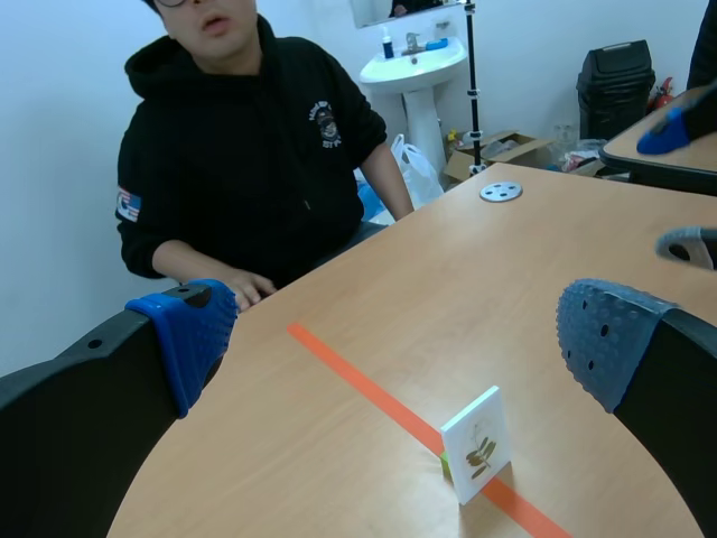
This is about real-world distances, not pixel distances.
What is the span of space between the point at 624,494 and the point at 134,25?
1144mm

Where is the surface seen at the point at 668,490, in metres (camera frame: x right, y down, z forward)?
(0.240, 0.167, 0.341)

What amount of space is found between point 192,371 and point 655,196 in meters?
0.796

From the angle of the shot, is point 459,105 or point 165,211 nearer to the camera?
point 165,211

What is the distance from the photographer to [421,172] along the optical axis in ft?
7.134

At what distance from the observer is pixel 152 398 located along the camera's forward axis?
0.090 meters

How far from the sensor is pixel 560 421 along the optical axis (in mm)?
409

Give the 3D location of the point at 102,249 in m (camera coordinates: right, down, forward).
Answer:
(-0.565, -0.062, 0.952)

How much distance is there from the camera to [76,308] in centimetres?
92.0

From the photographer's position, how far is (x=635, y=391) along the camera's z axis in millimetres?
91

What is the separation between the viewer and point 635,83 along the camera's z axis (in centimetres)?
204.0

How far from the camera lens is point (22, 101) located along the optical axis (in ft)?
2.592

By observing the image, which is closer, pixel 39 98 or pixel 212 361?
pixel 212 361

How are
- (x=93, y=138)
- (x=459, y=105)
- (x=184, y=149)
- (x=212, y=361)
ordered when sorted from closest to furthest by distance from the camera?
(x=212, y=361)
(x=184, y=149)
(x=93, y=138)
(x=459, y=105)

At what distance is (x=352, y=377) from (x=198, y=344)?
424 millimetres

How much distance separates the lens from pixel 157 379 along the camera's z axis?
0.301 ft

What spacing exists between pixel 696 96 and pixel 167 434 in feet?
1.905

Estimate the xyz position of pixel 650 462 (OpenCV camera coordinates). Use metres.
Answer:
(0.239, 0.153, 0.361)

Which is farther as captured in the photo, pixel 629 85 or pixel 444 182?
pixel 444 182

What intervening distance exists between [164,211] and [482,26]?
6.878ft

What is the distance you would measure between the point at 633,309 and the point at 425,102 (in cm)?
241.1

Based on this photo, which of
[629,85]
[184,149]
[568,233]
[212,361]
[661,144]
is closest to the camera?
[212,361]

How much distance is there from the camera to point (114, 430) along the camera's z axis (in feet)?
0.260
